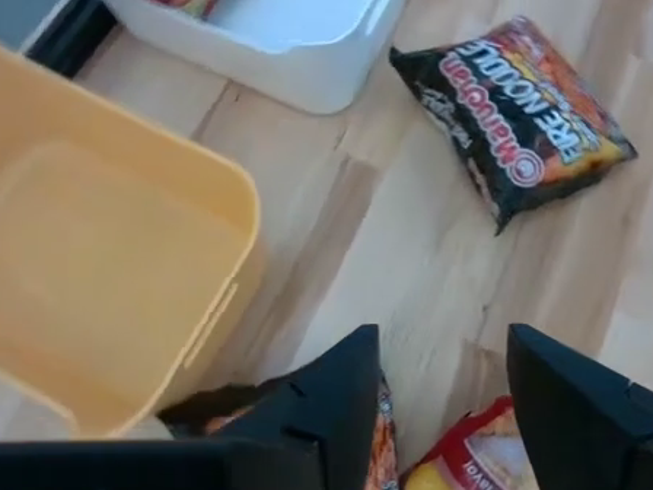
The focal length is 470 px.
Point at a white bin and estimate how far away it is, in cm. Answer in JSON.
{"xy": [280, 34], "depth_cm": 34.3}
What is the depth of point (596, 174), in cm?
30.9
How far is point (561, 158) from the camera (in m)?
0.29
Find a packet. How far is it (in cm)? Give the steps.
Position in the image: (497, 86)
Opposite edges: (471, 40), (568, 194)
Apparent size = √((568 - 471)² + (194 - 40)²) = 182 px
Real size ≈ 11.7 cm
Depth = focal length · real size / apparent size = 470 · 11.7 / 182 = 30.2 cm
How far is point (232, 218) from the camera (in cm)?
28.8
